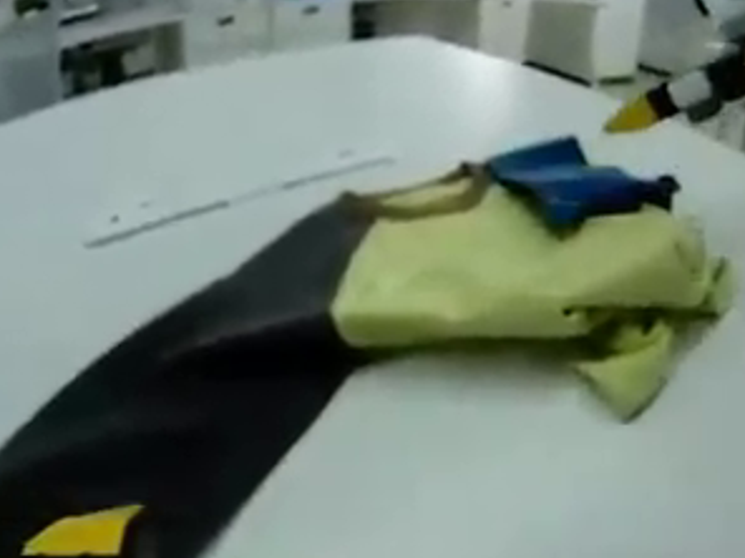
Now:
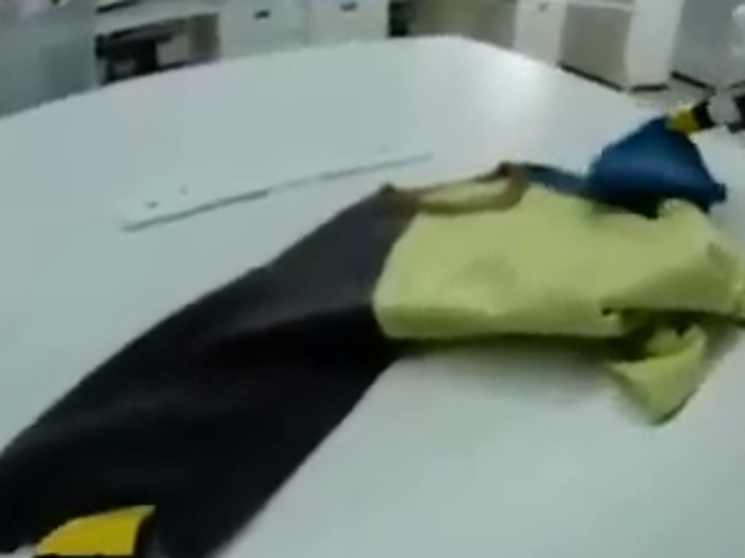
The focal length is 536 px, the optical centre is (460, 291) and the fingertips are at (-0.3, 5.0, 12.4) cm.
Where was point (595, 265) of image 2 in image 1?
[555, 265]
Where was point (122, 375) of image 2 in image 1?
[87, 394]
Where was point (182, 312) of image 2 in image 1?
[144, 328]
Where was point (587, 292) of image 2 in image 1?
[548, 293]
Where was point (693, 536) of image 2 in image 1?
[668, 534]
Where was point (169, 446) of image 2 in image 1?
[139, 462]
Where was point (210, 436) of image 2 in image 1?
[177, 451]
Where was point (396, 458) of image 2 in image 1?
[363, 466]
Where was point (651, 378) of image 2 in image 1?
[618, 376]
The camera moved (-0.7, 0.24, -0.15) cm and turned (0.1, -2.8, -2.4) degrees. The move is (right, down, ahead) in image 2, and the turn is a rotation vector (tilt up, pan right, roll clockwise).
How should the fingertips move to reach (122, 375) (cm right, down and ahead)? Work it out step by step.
In image 1: (87, 394)
Lens distortion: too large to triangulate
Depth by eye ≈ 23.1 cm
Right of the camera ≈ -17.2 cm
Down from the camera ≈ 4.3 cm
Offset = (right, down, depth) - fingertips = (-17.2, 4.3, 23.1) - (-0.3, 5.0, 12.4) = (-16.9, -0.7, 10.7) cm
Between the fingers? no
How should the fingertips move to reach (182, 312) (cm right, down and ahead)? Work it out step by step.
In image 1: (144, 328)
Lens distortion: too large to triangulate
Depth by eye ≈ 28.5 cm
Right of the camera ≈ -16.4 cm
Down from the camera ≈ 1.3 cm
Offset = (right, down, depth) - fingertips = (-16.4, 1.3, 28.5) - (-0.3, 5.0, 12.4) = (-16.1, -3.7, 16.1) cm
Between the fingers? no
